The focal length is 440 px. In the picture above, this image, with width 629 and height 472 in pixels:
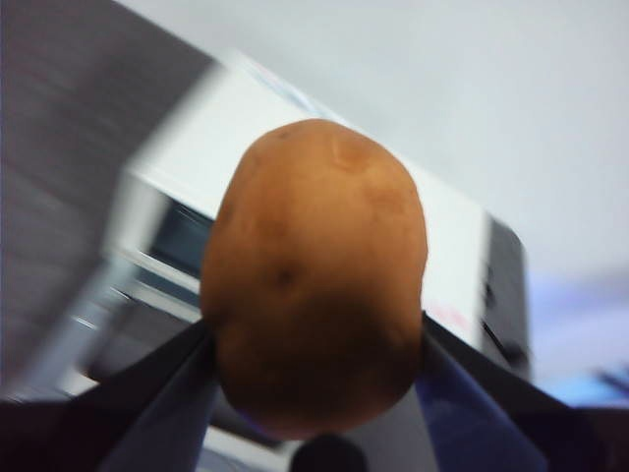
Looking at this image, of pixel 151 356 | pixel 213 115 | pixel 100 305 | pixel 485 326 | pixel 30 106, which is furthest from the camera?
pixel 485 326

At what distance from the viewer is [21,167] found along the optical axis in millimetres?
506

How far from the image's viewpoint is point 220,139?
405mm

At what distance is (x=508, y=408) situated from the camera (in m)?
0.081

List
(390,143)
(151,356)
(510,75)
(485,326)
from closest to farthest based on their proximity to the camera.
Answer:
(151,356) < (510,75) < (485,326) < (390,143)

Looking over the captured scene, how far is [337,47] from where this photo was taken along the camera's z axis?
0.692m

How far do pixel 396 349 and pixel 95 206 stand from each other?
20.26 inches

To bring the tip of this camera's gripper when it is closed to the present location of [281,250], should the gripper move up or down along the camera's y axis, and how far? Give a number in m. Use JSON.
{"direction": "up", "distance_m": 0.023}

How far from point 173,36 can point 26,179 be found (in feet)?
1.164

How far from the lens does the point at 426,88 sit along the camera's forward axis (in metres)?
0.719

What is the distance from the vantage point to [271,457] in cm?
48.7

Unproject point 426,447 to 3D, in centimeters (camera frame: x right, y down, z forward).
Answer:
(13.9, 28.7, 59.9)

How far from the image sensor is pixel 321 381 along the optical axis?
0.098 metres

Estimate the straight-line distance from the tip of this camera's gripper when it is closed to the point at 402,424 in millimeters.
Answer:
529

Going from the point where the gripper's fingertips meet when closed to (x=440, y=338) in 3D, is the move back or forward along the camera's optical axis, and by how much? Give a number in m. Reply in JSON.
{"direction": "back", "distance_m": 0.022}

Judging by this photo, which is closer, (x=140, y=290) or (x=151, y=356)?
(x=151, y=356)

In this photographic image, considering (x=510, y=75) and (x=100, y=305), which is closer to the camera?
(x=100, y=305)

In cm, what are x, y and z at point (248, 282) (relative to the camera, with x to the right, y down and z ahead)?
(-1.6, 1.1, 9.7)

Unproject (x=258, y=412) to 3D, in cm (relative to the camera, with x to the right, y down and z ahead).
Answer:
(-1.5, 4.1, 10.2)

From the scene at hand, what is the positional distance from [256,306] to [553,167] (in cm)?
83.2

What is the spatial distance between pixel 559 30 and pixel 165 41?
0.586m

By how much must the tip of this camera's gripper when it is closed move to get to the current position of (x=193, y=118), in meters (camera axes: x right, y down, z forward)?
(-0.117, -0.131, 0.267)

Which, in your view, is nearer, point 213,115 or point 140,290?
point 213,115

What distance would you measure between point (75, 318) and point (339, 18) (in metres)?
0.529

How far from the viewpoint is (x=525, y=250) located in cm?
99.0

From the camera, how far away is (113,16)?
0.683 metres

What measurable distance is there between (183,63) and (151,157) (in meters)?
0.413
